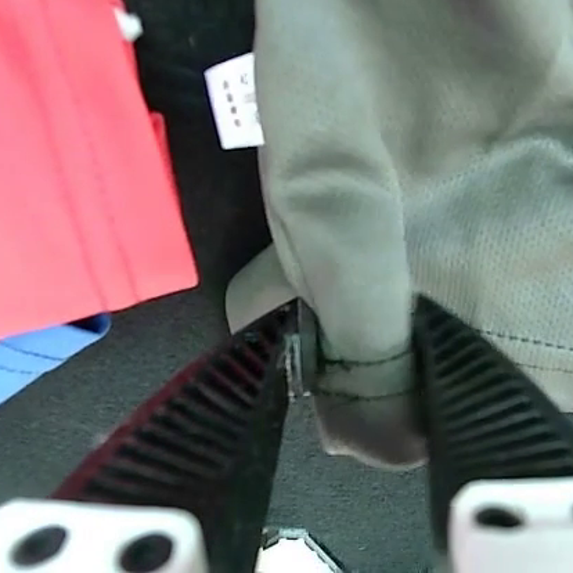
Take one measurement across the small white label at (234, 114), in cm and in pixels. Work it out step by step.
Real span ≈ 1.8 cm
Edge pixels: (228, 60), (238, 148)
Span in the image = √((238 - 228)² + (148 - 60)²) = 89 px
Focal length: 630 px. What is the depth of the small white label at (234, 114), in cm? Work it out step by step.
Depth = focal length · real span / span in the image = 630 · 1.8 / 89 = 12.7 cm
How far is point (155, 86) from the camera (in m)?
0.13
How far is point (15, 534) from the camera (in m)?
0.07
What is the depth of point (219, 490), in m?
0.08
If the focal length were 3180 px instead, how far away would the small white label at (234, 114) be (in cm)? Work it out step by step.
Depth = focal length · real span / span in the image = 3180 · 1.8 / 89 = 64.3 cm
